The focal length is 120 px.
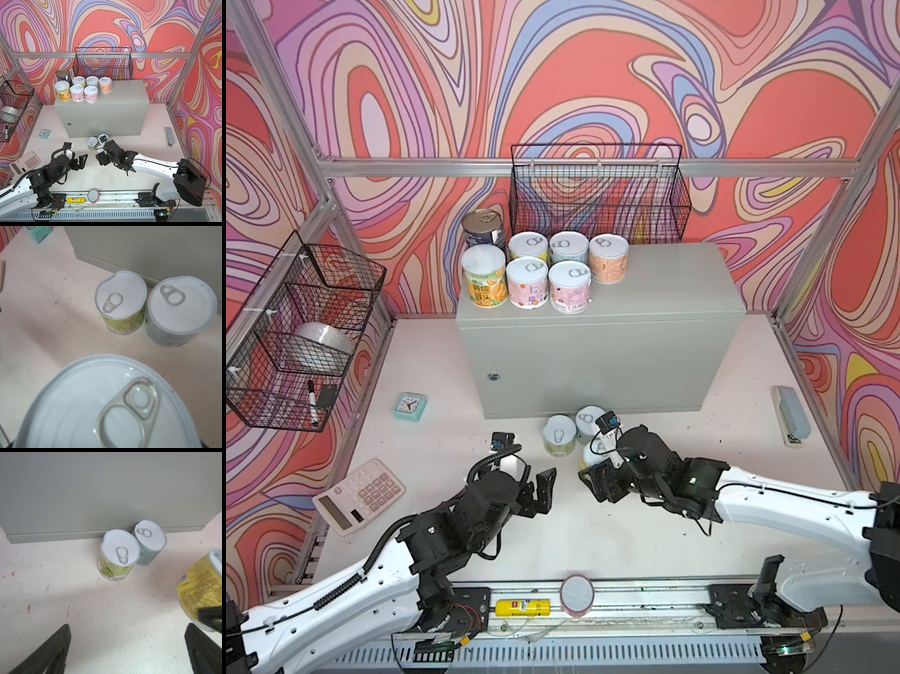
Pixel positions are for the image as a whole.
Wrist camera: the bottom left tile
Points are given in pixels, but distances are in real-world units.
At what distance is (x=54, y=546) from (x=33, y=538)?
3.6cm

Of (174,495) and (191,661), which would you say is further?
(174,495)

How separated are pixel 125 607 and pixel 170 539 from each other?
9.29 inches

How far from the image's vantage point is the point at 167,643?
218 mm

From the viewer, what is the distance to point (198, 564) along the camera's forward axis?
140mm

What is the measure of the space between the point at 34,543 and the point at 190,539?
1.374 ft

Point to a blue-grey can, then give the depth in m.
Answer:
[150,542], 0.243 m

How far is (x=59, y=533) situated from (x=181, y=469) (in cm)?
25.3

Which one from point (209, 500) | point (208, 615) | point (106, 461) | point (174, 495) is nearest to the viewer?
point (208, 615)

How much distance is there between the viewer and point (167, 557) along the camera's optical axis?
1.029 ft

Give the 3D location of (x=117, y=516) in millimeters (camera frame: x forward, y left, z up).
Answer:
(260, -15, 91)

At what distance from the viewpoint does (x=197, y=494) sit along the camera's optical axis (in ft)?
0.836

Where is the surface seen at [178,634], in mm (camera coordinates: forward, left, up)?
(229, -132, -132)

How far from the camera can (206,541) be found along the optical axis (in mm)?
381

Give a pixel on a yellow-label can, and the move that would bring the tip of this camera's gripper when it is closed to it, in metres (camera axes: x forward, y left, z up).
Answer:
(214, 586), offset (0.022, -0.095, 0.026)

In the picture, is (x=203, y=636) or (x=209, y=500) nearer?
(x=203, y=636)

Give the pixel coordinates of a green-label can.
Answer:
(118,559)

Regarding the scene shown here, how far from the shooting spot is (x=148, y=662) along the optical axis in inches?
7.93

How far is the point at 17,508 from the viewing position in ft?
0.666

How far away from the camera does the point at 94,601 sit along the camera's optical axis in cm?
23.3
